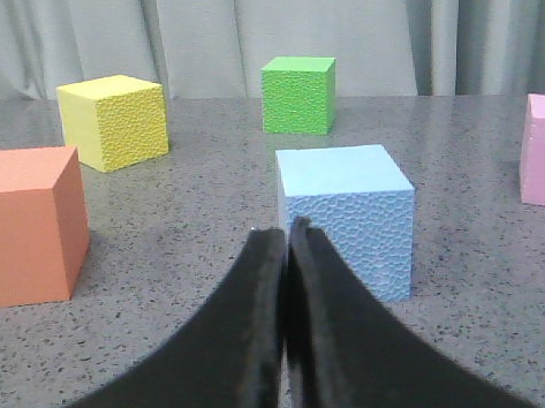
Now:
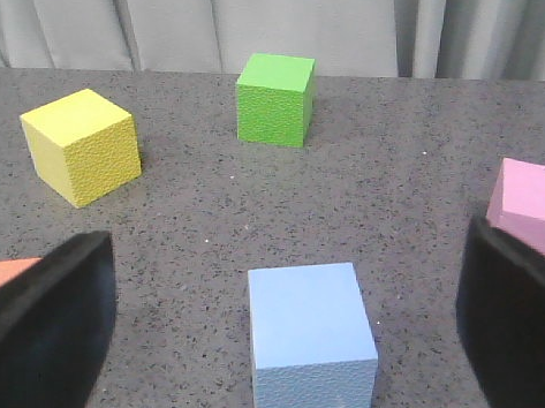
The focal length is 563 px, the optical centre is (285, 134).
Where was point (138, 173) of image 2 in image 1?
[166, 151]
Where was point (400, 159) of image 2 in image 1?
[426, 138]
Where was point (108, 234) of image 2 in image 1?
on the gripper
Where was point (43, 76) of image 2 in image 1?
hidden
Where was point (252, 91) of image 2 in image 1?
[277, 76]
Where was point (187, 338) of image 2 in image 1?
[213, 247]
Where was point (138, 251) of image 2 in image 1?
[164, 196]
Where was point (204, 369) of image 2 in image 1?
[231, 266]
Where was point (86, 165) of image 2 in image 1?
[116, 126]
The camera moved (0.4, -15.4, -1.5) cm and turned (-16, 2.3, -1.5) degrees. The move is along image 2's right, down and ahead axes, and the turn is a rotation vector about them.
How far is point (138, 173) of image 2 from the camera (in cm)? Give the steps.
In image 1: (166, 151)
Lens distortion: small
Corrected for the turn = (166, 151) rotated by (16, -2.3, 1.5) degrees = (139, -13)
Parallax in y = -13 - 173 = -186 px
Pixels from centre = -13 - 134 = -147 px
Depth = (focal length * move down - pixels from centre * move ahead) / parallax = (563 * (-15.4) - (-147) * (-1.5)) / (-186) = (-8670.2 - 220.5) / (-186) = -8890.7 / (-186) = 47.8 cm
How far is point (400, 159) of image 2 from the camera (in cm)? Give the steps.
In image 1: (426, 138)
Lens distortion: small
Corrected for the turn = (426, 138) rotated by (16, -2.3, 1.5) degrees = (409, -19)
Parallax in y = -19 - 159 = -178 px
Pixels from centre = -19 - 134 = -153 px
Depth = (focal length * move down - pixels from centre * move ahead) / parallax = (563 * (-15.4) - (-153) * (-1.5)) / (-178) = (-8670.2 - 229.5) / (-178) = -8899.7 / (-178) = 50.0 cm
